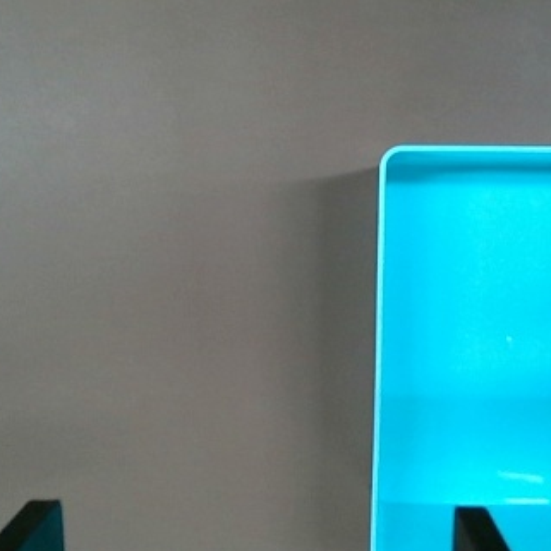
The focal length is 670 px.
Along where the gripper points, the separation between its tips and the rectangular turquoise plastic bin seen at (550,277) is 39.2 cm.
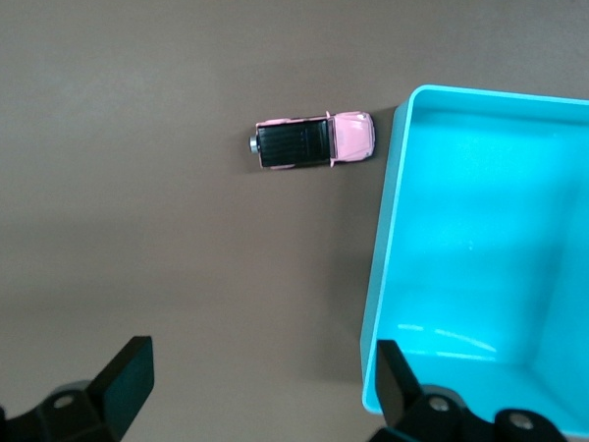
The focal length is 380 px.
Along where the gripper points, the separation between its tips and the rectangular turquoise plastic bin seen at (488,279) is 27.7 cm.
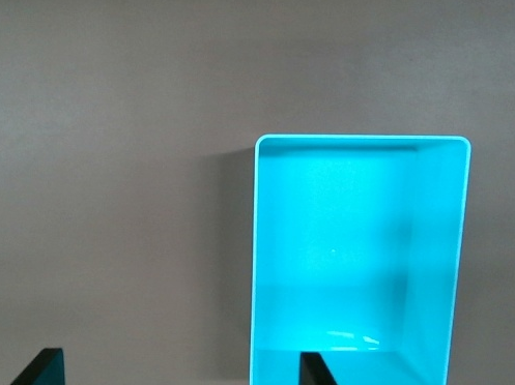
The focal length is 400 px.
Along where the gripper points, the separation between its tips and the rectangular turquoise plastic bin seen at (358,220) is 39.2 cm.
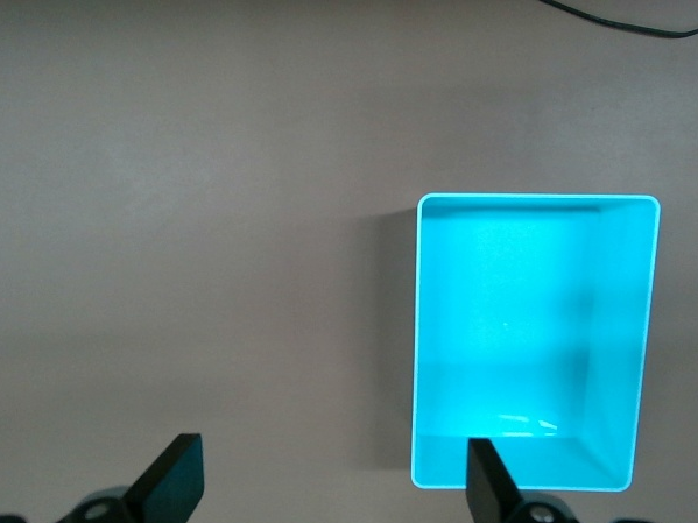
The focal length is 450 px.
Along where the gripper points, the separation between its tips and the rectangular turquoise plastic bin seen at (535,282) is 39.2 cm.
